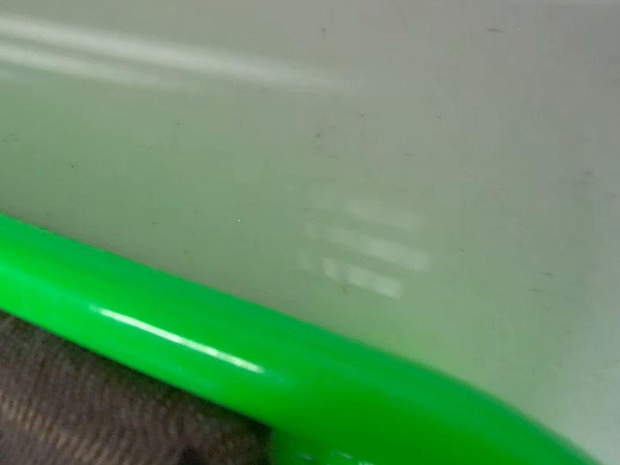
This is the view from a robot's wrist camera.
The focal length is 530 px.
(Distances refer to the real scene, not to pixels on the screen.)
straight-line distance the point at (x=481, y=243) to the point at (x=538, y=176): 0.9 in
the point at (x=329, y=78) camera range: 6.4 in
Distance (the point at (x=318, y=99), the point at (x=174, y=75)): 2.0 in
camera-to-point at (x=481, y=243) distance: 6.5 in
